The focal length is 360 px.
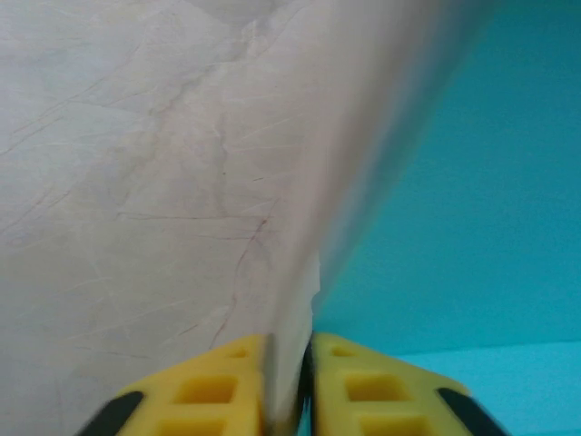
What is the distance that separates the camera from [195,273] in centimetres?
13.2

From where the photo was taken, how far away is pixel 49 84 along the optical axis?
0.18 meters

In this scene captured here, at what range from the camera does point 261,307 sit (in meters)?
0.13

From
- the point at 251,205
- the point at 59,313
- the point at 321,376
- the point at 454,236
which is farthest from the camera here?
the point at 251,205

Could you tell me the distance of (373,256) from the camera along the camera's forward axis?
0.09 m

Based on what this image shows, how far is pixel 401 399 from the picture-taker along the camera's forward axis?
6.3cm

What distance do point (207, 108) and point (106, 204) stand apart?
0.07m

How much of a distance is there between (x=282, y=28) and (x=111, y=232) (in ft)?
0.61

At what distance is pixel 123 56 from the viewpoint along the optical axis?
0.20 metres

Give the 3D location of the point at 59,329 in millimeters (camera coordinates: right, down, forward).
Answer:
(-73, 35, 114)

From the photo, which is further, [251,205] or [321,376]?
[251,205]

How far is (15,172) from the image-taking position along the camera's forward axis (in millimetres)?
145

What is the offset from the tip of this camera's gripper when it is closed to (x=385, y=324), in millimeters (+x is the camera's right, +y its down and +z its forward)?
(31, -2, 19)

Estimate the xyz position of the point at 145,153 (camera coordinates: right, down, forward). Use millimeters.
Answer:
(-63, -30, 161)

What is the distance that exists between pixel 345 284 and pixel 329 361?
0.100ft

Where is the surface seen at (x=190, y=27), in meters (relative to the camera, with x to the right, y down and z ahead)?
(-0.061, -0.123, 0.227)

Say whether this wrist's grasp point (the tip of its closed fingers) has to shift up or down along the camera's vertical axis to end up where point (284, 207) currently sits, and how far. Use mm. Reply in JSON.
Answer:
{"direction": "up", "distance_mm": 40}

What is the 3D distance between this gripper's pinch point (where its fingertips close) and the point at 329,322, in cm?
2.1

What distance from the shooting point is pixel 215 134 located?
17.5 centimetres

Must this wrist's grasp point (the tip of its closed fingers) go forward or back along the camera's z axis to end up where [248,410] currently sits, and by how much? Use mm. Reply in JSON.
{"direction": "back", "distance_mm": 36}

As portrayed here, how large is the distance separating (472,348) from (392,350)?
0.099ft

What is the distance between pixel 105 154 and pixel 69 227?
0.128 ft

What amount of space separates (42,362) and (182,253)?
0.178 feet

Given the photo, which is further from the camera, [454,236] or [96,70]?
[96,70]

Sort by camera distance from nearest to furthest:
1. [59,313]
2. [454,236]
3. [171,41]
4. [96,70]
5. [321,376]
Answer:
[321,376] → [454,236] → [59,313] → [96,70] → [171,41]

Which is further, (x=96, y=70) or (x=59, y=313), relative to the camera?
(x=96, y=70)

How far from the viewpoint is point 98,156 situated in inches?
6.15
